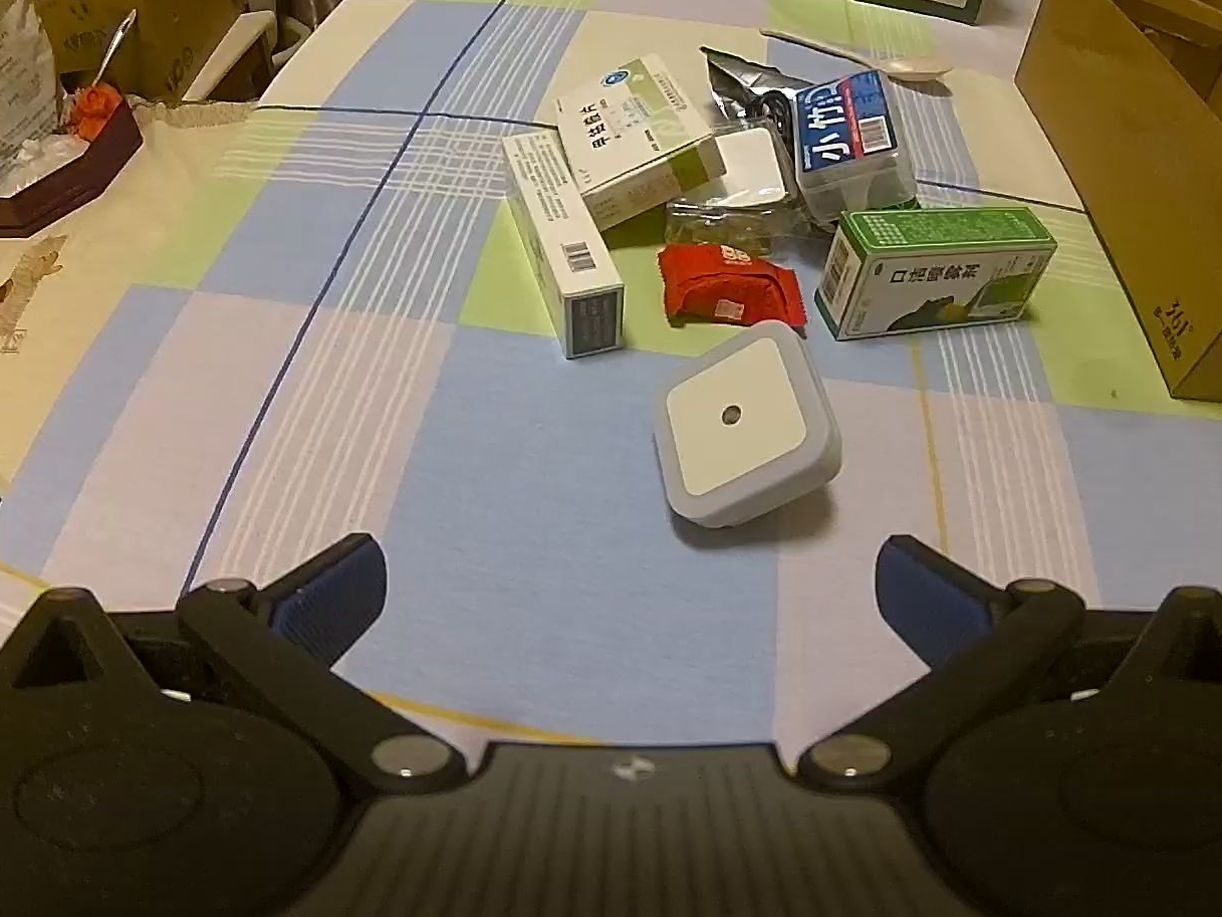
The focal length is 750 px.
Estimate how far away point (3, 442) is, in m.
0.560
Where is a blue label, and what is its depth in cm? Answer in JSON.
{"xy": [850, 146], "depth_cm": 34.0}
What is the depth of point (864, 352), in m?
0.348
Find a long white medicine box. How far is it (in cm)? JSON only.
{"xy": [561, 241], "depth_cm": 32.5}
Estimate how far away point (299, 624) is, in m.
0.098
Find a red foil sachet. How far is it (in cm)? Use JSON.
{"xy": [730, 286], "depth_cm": 34.3}
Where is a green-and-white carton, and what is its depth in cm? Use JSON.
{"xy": [936, 271], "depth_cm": 32.7}
